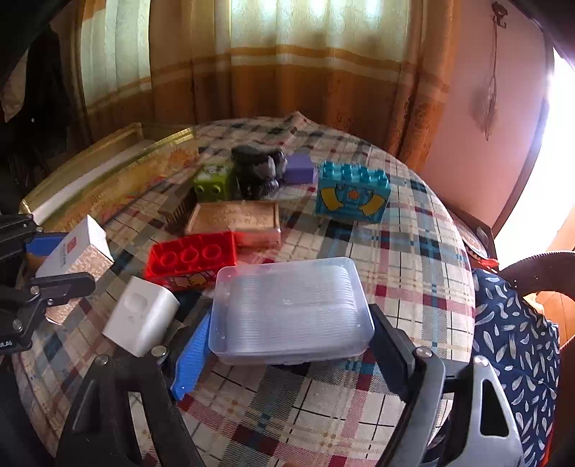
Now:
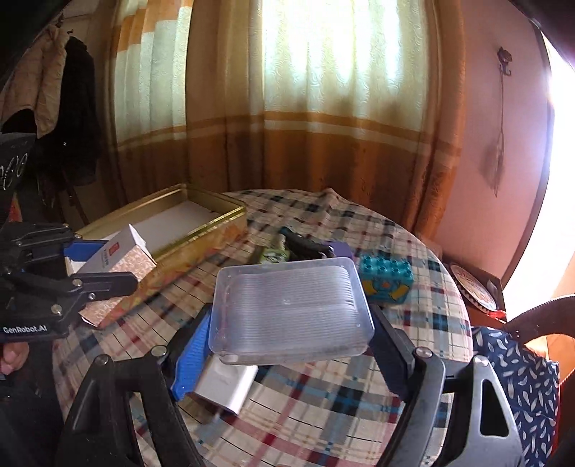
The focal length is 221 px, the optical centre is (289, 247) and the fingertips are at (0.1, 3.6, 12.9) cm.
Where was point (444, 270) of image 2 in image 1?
[431, 192]
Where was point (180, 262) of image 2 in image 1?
[118, 193]
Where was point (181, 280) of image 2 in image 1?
[121, 214]
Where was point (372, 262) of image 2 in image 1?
[334, 167]
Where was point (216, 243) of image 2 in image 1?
[160, 170]
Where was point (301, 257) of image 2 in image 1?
[246, 168]
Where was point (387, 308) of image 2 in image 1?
[358, 227]
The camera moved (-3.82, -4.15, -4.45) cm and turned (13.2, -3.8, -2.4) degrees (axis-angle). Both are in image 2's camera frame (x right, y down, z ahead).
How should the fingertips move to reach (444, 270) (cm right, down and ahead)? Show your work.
Same point in image 1: (431, 192)
Lens distortion: too large to triangulate
Depth ≈ 26.4 cm
Right of the camera ≈ 22.7 cm
Down from the camera ≈ 3.4 cm
From the fingertips = (right, down, depth) − fingertips = (22.7, 3.4, 26.4) − (0.1, 3.6, 12.9) = (22.6, -0.2, 13.5) cm
If I closed now, would that point be between the fingertips? no
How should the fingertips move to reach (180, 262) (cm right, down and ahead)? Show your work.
Same point in image 1: (118, 193)
Lens distortion: too large to triangulate
Depth ≈ 25.2 cm
Right of the camera ≈ -13.8 cm
Down from the camera ≈ 1.9 cm
From the fingertips = (right, down, depth) − fingertips = (-13.8, 1.9, 25.2) − (0.1, 3.6, 12.9) = (-13.9, -1.7, 12.3) cm
If I closed now, would that point be between the fingertips? no
